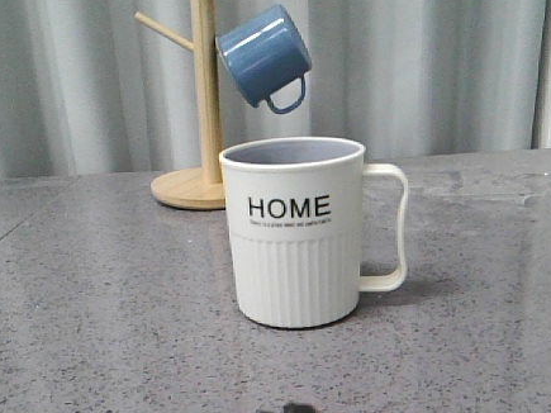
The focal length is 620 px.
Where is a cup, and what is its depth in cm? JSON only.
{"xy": [294, 190], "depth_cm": 32.7}
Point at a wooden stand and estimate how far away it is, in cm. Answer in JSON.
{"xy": [189, 188], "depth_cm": 62.8}
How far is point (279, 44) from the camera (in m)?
0.56
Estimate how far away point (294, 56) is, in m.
0.57
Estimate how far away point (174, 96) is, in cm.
75.3
